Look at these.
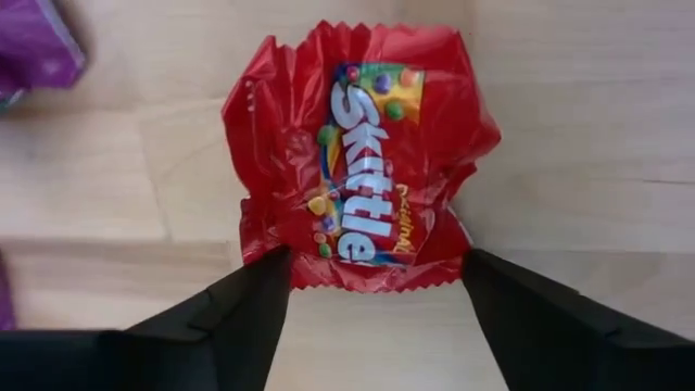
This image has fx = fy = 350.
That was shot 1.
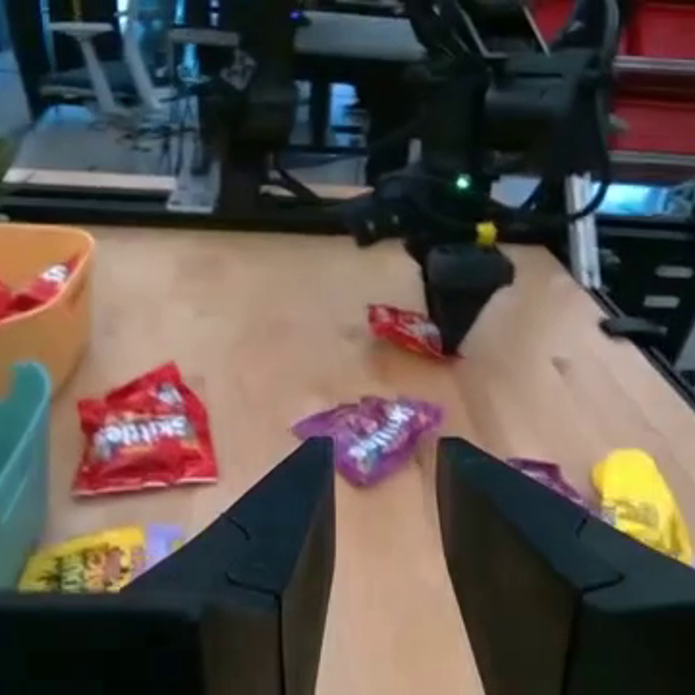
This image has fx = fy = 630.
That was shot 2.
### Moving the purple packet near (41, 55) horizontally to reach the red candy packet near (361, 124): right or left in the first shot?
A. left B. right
B.

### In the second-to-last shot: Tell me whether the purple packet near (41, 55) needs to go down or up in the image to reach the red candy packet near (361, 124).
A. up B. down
B.

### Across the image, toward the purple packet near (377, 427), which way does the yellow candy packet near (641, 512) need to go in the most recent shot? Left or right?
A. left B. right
A.

